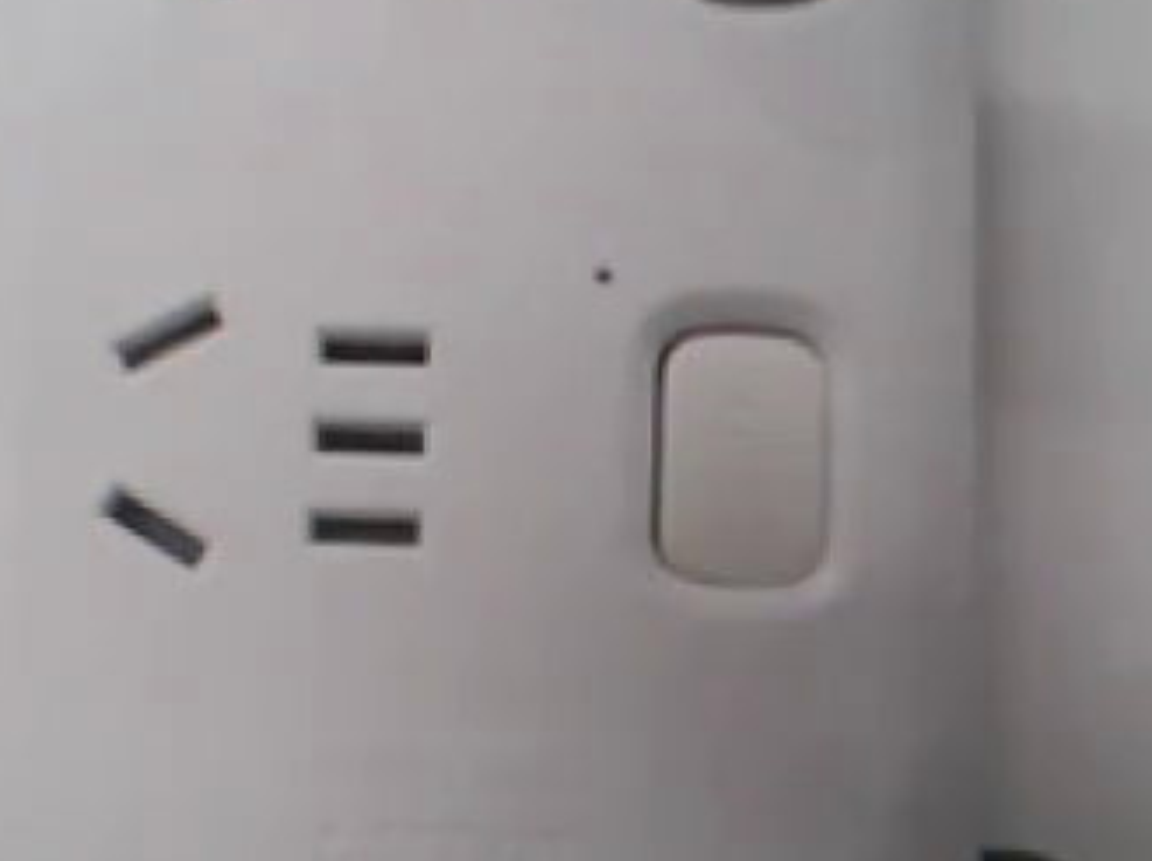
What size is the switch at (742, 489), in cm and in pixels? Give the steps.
Real size ≈ 1.7 cm
Edges: (742, 334), (742, 586)
Size in the image = 586 - 334 = 252 px
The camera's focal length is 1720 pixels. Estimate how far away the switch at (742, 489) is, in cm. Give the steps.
Distance from the camera = focal length * real size / size in the image = 1720 * 1.7 / 252 = 11.6 cm
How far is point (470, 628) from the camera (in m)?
0.111
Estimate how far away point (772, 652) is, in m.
0.110
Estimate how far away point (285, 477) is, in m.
0.114
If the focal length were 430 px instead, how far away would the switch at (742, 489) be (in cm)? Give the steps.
Distance from the camera = focal length * real size / size in the image = 430 * 1.7 / 252 = 2.9 cm
